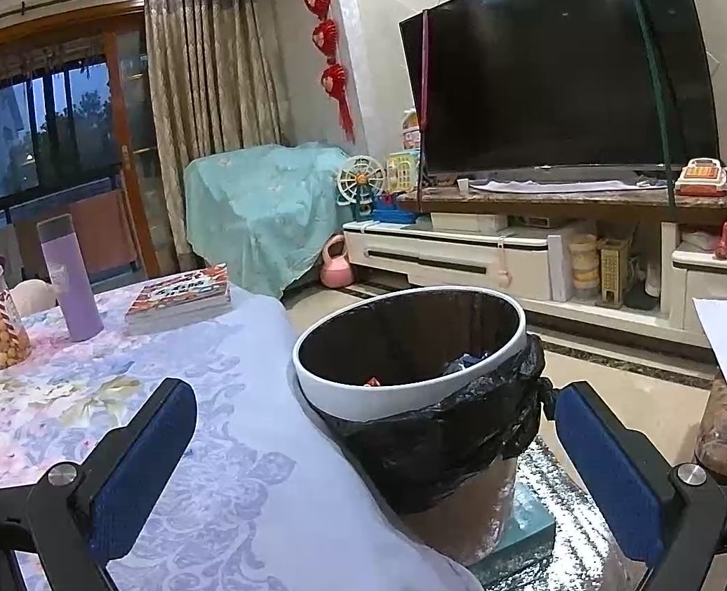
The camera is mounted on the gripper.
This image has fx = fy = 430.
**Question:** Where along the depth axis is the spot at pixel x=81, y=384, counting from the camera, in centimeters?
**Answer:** I'd estimate 42.3 centimeters.

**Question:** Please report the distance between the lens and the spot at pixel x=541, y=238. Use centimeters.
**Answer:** Roughly 127.1 centimeters.

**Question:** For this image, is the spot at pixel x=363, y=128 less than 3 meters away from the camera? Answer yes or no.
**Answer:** yes

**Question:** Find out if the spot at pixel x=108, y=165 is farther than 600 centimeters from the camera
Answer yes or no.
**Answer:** no

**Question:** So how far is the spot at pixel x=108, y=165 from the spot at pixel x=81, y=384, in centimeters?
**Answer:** Roughly 399.5 centimeters.

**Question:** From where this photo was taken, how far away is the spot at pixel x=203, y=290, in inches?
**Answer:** It's 24.3 inches away.

